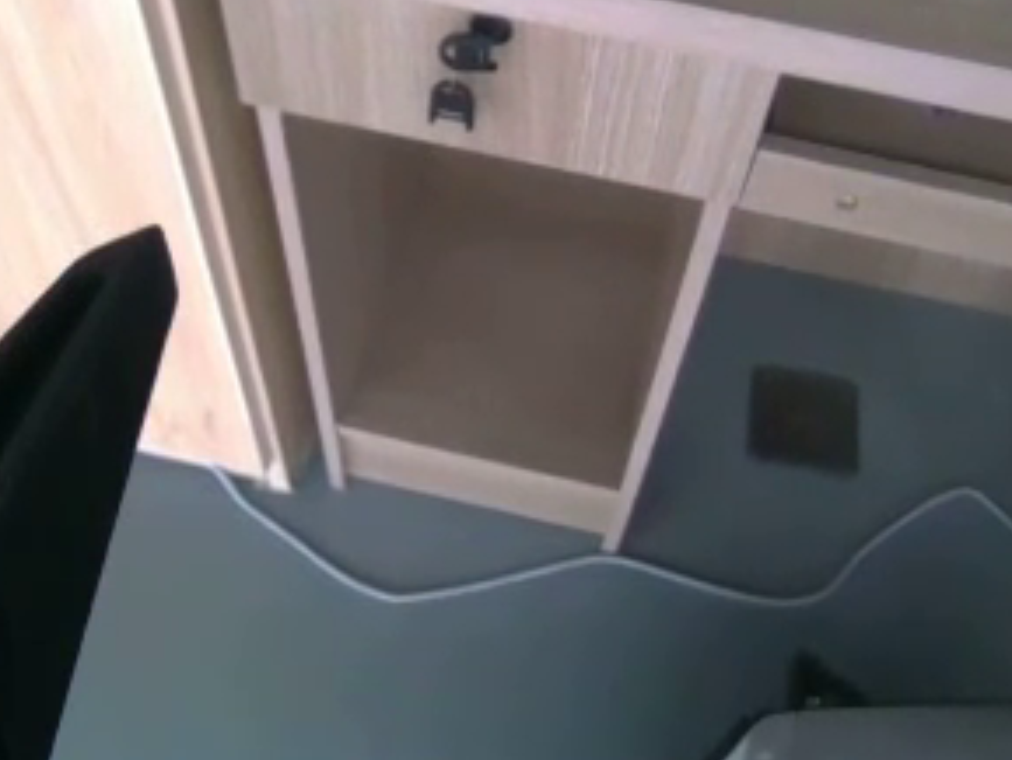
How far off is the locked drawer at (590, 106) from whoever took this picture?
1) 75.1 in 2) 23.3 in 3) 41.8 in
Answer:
2) 23.3 in
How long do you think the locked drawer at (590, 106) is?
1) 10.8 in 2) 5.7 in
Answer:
1) 10.8 in
